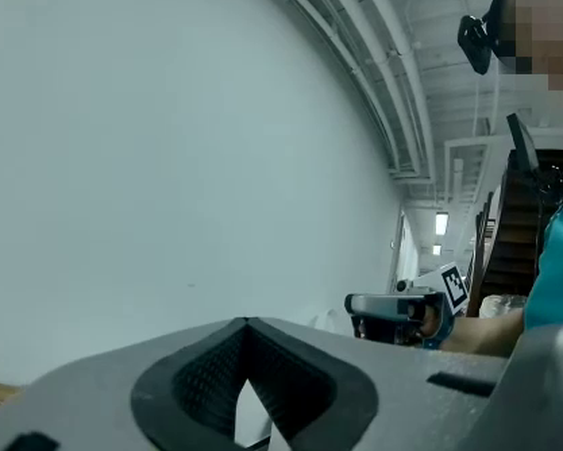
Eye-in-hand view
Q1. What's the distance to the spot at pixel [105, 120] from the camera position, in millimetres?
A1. From the viewpoint of this photo, the spot at pixel [105, 120] is 365mm away.

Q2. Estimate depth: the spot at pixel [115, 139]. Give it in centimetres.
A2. The distance from the camera to the spot at pixel [115, 139] is 39.2cm.

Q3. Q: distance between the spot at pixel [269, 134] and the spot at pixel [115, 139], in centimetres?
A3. The estimated distance from the spot at pixel [115, 139] to the spot at pixel [269, 134] is 58.5cm.

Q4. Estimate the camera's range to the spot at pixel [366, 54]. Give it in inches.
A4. The spot at pixel [366, 54] lies at roughly 46.7in from the camera.

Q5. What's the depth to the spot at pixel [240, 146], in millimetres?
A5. In camera coordinates, the spot at pixel [240, 146] has a depth of 705mm.

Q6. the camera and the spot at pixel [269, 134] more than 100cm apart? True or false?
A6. False

